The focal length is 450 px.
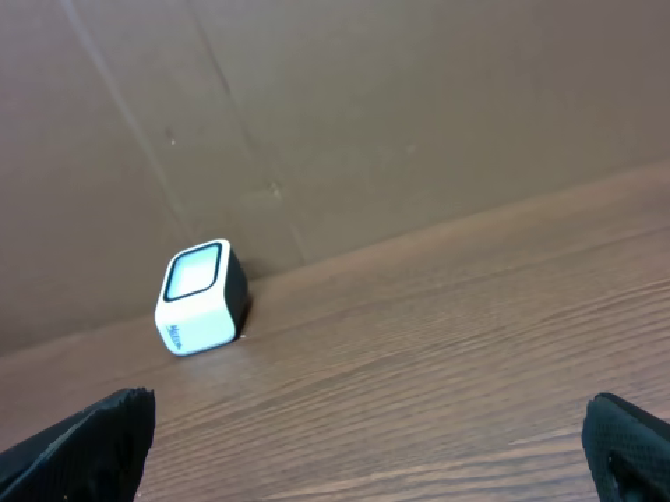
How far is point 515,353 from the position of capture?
349 mm

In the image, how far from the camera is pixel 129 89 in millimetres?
583

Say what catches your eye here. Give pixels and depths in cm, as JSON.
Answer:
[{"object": "scanner", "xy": [197, 296], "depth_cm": 53.2}]

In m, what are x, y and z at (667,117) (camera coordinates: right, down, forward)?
(0.415, -0.166, 0.528)

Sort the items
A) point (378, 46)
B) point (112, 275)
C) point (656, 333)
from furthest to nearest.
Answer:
point (112, 275) > point (378, 46) > point (656, 333)

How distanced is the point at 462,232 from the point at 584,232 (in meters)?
0.147

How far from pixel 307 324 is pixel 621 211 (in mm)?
368

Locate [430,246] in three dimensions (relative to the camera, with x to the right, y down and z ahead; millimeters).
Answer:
(122, -6, 565)

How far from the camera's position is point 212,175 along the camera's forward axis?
2.035ft

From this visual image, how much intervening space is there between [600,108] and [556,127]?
5.7cm

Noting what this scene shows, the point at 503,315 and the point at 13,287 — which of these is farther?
the point at 13,287

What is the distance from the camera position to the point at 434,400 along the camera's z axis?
0.339 metres

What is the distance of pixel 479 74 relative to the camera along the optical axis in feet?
1.743

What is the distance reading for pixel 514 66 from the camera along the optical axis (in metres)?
0.523

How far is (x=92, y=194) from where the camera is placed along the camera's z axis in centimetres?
65.2

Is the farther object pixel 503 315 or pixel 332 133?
pixel 332 133

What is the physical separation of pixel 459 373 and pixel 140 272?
526 millimetres

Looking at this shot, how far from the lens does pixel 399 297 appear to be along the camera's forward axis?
0.487 meters
